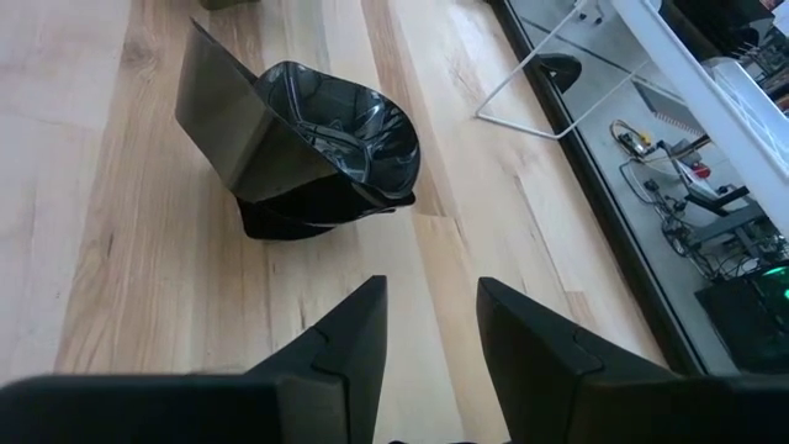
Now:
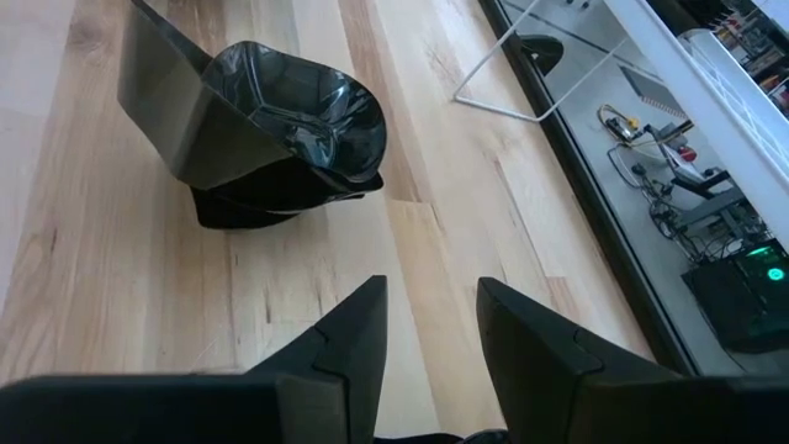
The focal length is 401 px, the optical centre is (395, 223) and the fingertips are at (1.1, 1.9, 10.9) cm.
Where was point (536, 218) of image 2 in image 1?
[555, 233]
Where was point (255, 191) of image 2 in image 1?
[299, 205]
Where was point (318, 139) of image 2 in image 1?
[354, 156]
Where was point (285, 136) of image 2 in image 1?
[324, 152]
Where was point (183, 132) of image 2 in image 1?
[241, 150]
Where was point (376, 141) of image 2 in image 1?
[412, 159]
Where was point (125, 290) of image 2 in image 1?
[173, 294]
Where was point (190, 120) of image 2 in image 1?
[250, 139]
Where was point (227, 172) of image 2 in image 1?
[276, 186]
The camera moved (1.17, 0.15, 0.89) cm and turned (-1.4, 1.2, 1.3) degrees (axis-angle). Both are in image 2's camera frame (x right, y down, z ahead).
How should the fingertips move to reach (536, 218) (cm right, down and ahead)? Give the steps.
Same point in image 1: (555, 233)
Lens distortion: small
With the camera's turn undone = (555, 233) rotated by (1.4, -1.2, -1.3) degrees = (545, 220)
Shift in x = 545 - 536 = 9 px, too small to triangulate
Depth ≈ 34.6 cm
Right of the camera = (x - centre x) * depth / focal length = (536 - 395) * 34.6 / 401 = 12.2 cm
Down from the camera = (y - centre y) * depth / focal length = (218 - 223) * 34.6 / 401 = -0.4 cm
Offset = (right, down, depth) - fingertips = (12.2, -0.4, 34.6) - (1.1, 1.9, 10.9) = (11.1, -2.3, 23.7) cm
Between the fingers? no
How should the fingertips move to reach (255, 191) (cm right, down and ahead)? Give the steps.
Same point in image 1: (299, 205)
Lens distortion: small
With the camera's turn undone = (299, 205) rotated by (1.4, -1.2, -1.3) degrees = (289, 197)
Shift in x = 289 - 255 = 34 px
Pixels from centre = 289 - 395 = -106 px
Depth = (focal length * move right - pixels from centre * move ahead) / shift = (401 * 1.17 - (-106) * 0.89) / 34 = (469.17 - (-94.34)) / 34 = 563.51 / 34 = 16.6 cm
Right of the camera = (x - centre x) * depth / focal length = (255 - 395) * 16.6 / 401 = -5.8 cm
Down from the camera = (y - centre y) * depth / focal length = (191 - 223) * 16.6 / 401 = -1.3 cm
Offset = (right, down, depth) - fingertips = (-5.8, -1.3, 16.6) - (1.1, 1.9, 10.9) = (-6.9, -3.2, 5.7) cm
Between the fingers? no
